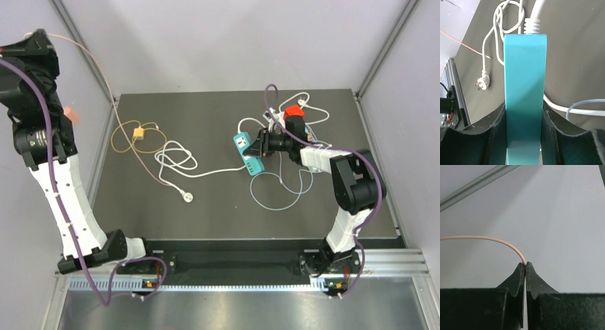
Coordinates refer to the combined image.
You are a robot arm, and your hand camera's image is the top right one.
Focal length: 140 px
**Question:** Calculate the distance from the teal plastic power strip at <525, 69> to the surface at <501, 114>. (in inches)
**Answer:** approx. 1.5 inches

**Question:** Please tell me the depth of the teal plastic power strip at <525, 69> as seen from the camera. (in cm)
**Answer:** approx. 9.8 centimetres

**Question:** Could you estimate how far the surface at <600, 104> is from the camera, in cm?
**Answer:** approx. 18.2 centimetres

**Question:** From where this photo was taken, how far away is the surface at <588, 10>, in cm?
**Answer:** approx. 21.8 centimetres

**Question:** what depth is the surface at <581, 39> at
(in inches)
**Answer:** approx. 8.6 inches

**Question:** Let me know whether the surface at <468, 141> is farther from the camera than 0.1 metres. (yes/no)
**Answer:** no

